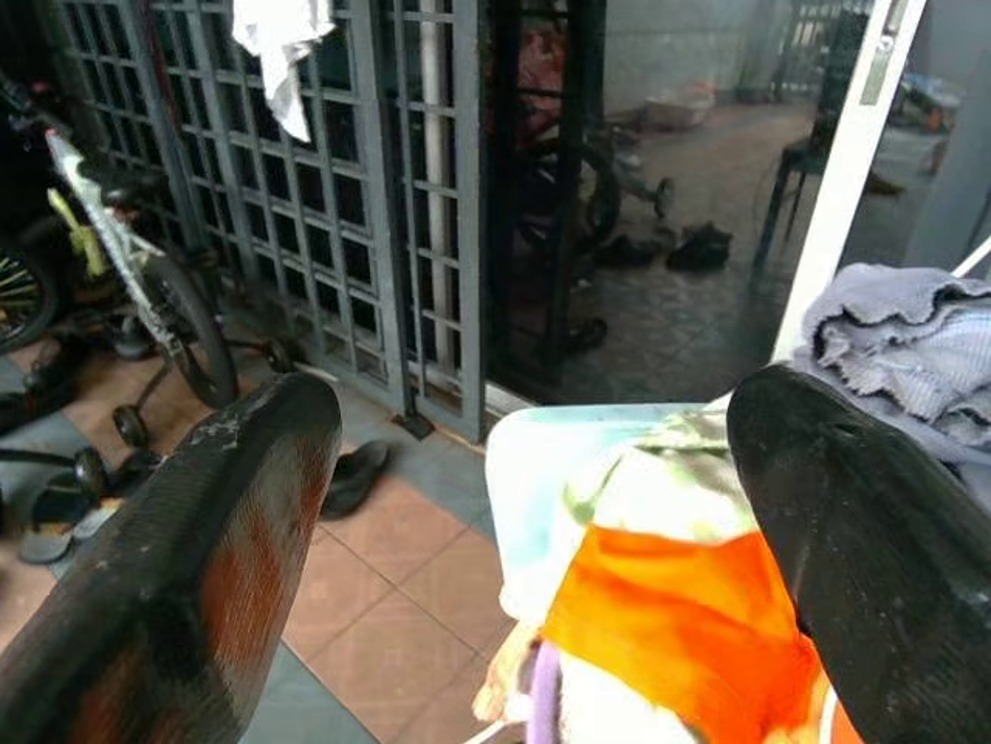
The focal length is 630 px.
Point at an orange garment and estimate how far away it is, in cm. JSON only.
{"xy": [689, 620], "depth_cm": 25.6}
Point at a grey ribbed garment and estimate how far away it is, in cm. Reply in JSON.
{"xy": [895, 337], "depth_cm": 27.9}
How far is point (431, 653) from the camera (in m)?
0.951
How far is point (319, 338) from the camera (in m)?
1.450
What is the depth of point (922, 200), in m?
0.720
